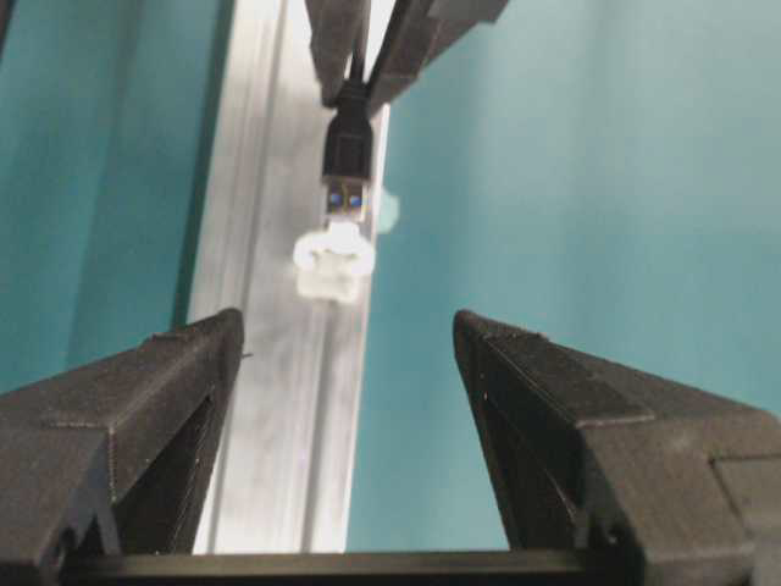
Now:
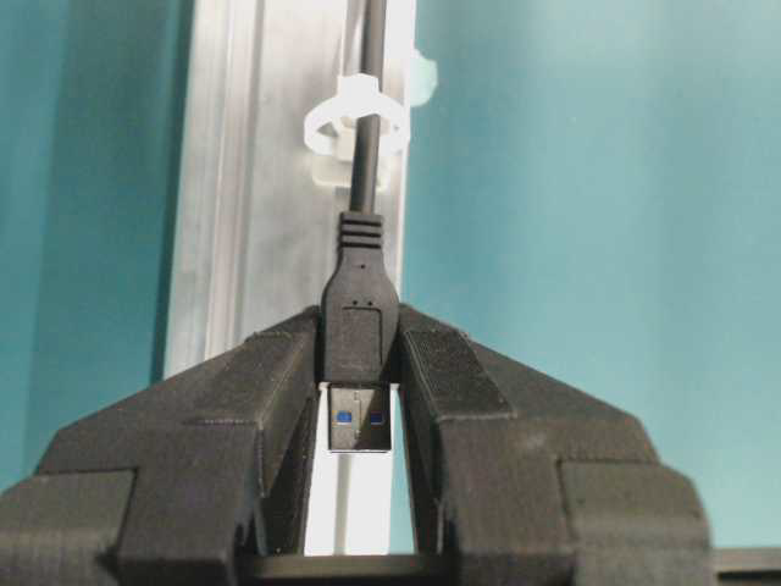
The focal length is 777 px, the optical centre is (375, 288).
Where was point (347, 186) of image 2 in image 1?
[323, 297]
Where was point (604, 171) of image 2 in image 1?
[527, 292]
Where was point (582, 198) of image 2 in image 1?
[509, 312]
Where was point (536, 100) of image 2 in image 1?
[476, 233]
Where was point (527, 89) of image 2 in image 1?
[469, 224]
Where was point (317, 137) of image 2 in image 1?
[303, 254]
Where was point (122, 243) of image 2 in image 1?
[140, 329]
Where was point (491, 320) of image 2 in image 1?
[432, 406]
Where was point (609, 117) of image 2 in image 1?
[533, 250]
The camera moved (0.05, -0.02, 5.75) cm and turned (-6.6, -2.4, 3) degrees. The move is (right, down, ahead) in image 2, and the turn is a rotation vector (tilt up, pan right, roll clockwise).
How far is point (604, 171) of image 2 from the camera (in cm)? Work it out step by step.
Same point in image 1: (527, 292)
Lens distortion: small
Corrected for the turn = (527, 292) rotated by (6.6, 2.4, -3) degrees = (560, 193)
Shift in x = 560 - 604 = -44 px
Pixels from centre = 560 - 375 = 185 px
Depth = (focal length * move right - pixels from centre * move ahead) / shift = (777 * 0.05 - 185 * 5.75) / (-44) = (38.85 - 1063.75) / (-44) = -1024.9 / (-44) = 23.3 cm
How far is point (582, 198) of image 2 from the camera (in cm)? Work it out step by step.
Same point in image 1: (509, 312)
Lens distortion: small
Corrected for the turn = (509, 312) rotated by (6.6, 2.4, -3) degrees = (542, 214)
Shift in x = 542 - 582 = -40 px
Pixels from centre = 542 - 375 = 167 px
Depth = (focal length * move right - pixels from centre * move ahead) / shift = (777 * 0.05 - 167 * 5.75) / (-40) = (38.85 - 960.25) / (-40) = -921.4 / (-40) = 23.0 cm
